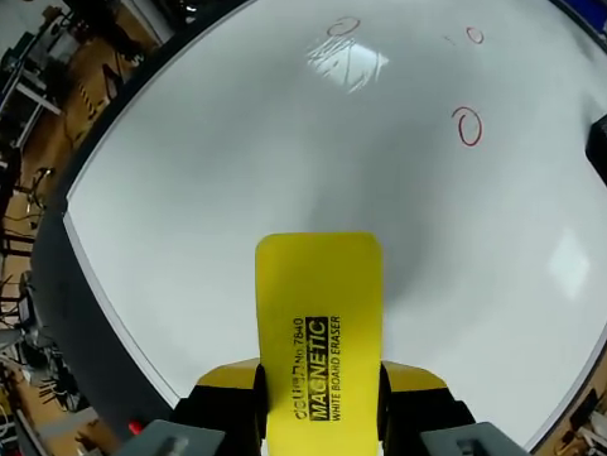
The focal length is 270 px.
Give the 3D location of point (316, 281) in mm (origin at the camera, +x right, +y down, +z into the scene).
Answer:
(4, 18, 90)

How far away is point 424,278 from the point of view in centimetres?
16.8

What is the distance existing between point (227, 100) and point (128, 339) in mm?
244

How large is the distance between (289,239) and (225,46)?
0.271 meters

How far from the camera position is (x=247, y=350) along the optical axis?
0.589 ft

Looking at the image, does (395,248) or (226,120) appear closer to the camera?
(395,248)

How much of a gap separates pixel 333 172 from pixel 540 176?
188 millimetres

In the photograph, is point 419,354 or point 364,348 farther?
point 419,354

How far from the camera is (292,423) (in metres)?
0.080

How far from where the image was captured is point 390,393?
70 mm

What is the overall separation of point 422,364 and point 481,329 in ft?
0.173

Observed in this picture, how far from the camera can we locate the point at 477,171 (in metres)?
0.174

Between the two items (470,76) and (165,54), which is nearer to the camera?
(470,76)

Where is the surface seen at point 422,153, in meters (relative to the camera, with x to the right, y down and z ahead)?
(0.089, -0.059, 0.184)

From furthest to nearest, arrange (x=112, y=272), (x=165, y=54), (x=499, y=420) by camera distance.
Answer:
(x=165, y=54) → (x=112, y=272) → (x=499, y=420)

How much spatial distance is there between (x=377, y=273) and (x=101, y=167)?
32.1 cm

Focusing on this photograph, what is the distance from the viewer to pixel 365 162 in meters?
0.190

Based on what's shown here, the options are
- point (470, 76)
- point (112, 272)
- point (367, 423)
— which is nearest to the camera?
point (367, 423)

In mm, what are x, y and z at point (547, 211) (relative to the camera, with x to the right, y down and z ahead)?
(208, -20, 157)

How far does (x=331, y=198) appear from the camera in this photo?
0.189m

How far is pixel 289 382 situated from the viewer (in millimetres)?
83

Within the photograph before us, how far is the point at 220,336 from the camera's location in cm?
18.5

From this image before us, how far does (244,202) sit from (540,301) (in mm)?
255
